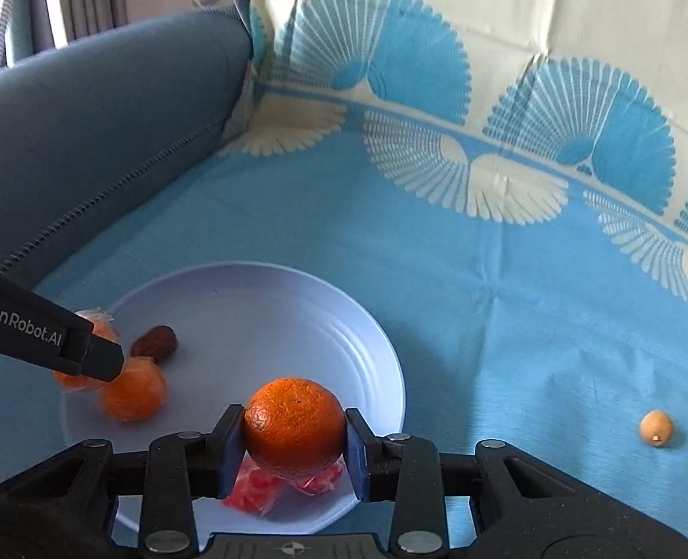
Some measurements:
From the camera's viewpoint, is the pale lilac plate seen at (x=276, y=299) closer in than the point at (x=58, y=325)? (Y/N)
N
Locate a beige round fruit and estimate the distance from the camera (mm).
(x=655, y=428), 233mm
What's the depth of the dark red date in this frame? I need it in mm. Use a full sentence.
The camera depth at the dark red date is 248mm.
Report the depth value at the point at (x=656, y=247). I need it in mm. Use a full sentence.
The depth of the point at (x=656, y=247) is 429mm.
